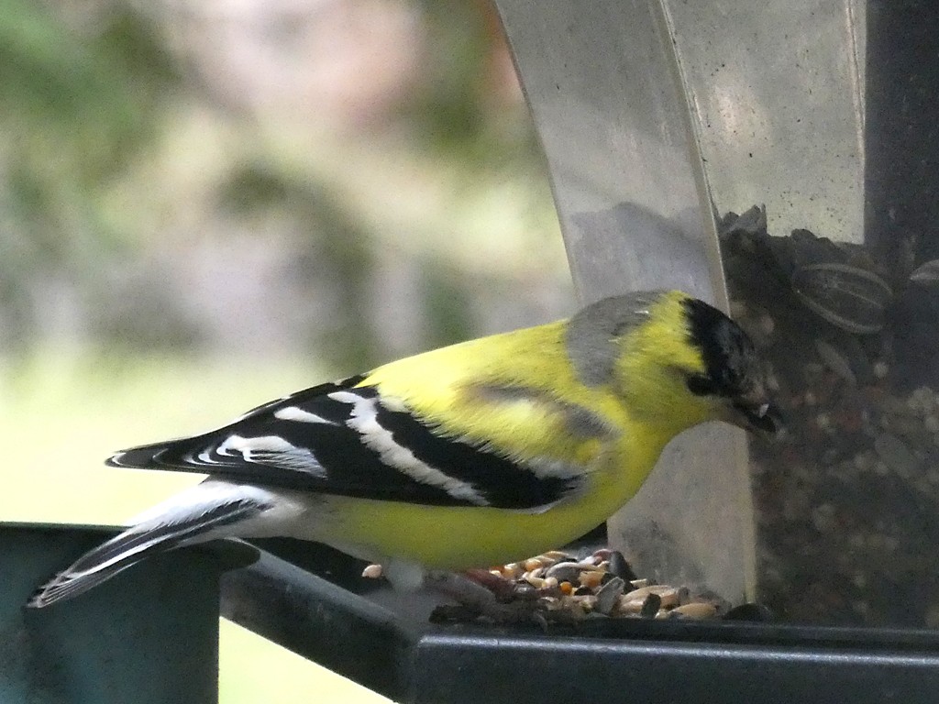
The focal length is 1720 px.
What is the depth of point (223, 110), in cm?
35.5
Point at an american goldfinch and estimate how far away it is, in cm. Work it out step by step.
Location: (458, 443)
Opposite edges: (35, 595), (756, 364)
Size in pixels = sqrt((756 - 35)^2 + (595 - 364)^2) = 757 px
Actual size: about 11.7 cm
Distance from the camera = focal length * actual size / size in pixels = 1720 * 11.7 / 757 = 26.6 cm
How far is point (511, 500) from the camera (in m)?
0.260
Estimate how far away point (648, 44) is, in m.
0.264
